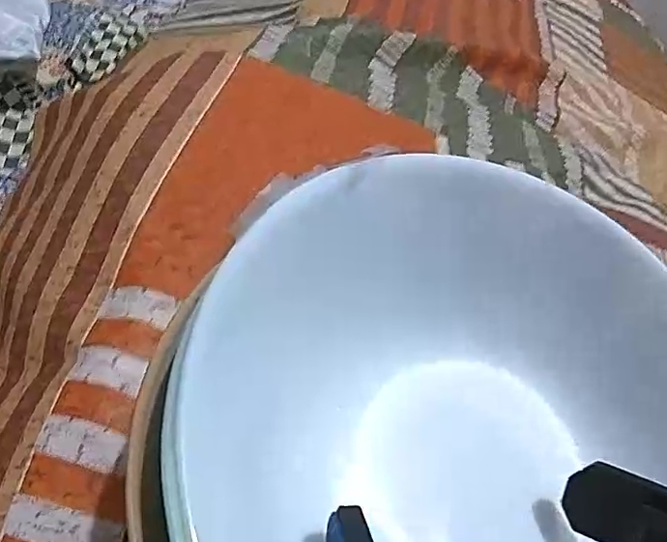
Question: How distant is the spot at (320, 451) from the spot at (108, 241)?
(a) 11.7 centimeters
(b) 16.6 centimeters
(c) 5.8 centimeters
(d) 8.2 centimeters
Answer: (a) 11.7 centimeters

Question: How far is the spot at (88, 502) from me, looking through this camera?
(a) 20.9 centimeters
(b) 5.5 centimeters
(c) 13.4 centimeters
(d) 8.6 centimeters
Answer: (c) 13.4 centimeters

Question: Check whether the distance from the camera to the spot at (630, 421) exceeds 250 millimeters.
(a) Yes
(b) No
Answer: (b) No

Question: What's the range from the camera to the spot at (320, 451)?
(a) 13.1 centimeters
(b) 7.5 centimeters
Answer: (a) 13.1 centimeters

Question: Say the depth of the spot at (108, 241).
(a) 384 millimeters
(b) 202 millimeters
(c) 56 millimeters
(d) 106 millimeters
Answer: (b) 202 millimeters

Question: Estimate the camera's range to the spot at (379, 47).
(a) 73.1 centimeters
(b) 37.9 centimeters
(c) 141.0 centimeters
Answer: (b) 37.9 centimeters

